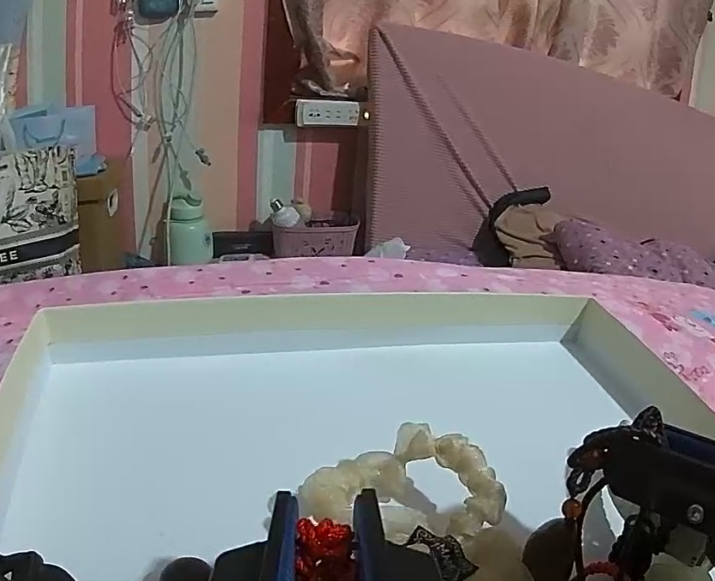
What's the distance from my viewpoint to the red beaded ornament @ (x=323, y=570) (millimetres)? 109
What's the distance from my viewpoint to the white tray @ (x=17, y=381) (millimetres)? 193
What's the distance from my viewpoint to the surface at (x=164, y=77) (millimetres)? 1046
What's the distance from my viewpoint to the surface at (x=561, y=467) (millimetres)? 221
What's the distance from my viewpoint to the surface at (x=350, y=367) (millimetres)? 273
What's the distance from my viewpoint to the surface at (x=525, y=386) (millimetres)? 278
